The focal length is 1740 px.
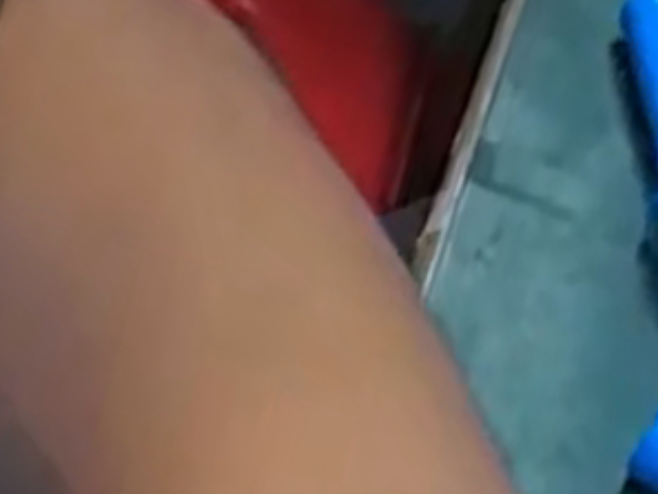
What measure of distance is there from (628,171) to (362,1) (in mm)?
531

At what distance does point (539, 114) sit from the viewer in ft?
1.611

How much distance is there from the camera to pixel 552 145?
487mm

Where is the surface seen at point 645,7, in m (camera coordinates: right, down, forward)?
(0.092, -0.069, 0.507)

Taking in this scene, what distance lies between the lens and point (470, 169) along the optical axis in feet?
1.512

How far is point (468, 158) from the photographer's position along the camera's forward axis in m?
0.465

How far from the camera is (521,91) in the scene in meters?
0.492

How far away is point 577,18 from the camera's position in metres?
0.516

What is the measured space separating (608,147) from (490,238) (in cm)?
4.8

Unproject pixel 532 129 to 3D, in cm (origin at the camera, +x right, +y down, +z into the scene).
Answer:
(5.7, -3.3, 48.8)

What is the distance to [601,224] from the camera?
461 millimetres

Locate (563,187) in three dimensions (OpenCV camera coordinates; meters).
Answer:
(0.064, -0.016, 0.474)

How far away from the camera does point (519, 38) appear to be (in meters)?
0.507

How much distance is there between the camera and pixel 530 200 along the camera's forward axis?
0.469m
